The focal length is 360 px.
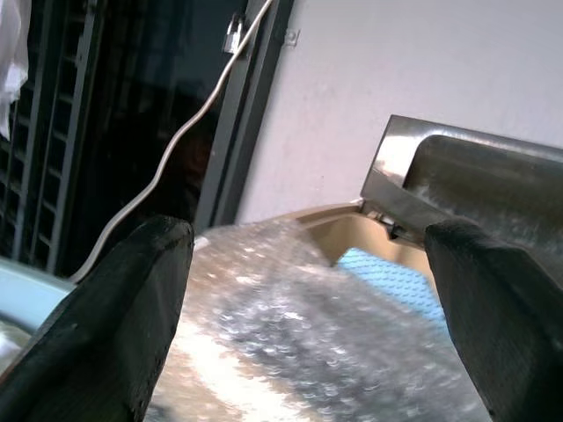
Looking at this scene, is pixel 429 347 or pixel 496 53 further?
pixel 496 53

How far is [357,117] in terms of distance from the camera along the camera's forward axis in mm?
689

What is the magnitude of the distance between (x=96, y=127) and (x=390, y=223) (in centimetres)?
101.4

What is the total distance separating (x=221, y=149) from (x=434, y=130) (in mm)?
465

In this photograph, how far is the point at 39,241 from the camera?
129.6 cm

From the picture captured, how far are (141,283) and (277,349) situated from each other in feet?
0.435

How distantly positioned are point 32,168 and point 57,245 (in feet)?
0.893

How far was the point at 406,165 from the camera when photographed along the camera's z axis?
478 mm

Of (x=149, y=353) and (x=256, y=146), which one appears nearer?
(x=149, y=353)

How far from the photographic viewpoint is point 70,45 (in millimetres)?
989

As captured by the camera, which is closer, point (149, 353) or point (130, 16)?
point (149, 353)

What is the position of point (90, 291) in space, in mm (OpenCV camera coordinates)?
(-33, 15, 62)

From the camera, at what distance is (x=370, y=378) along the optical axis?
0.165 meters

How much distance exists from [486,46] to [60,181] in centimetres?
122.1

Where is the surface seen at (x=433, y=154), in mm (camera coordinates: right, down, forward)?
(198, -67, 468)

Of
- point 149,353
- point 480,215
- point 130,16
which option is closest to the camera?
point 149,353

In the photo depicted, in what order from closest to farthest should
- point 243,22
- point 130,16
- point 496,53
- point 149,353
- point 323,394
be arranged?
1. point 149,353
2. point 323,394
3. point 496,53
4. point 243,22
5. point 130,16

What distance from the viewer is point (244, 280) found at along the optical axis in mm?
230

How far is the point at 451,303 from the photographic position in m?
0.090

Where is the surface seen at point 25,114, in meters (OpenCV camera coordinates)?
(-0.818, -0.289, 1.138)

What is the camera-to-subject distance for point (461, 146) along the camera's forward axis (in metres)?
0.452

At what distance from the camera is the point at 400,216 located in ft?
1.571

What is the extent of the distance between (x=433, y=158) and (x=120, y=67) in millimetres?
939
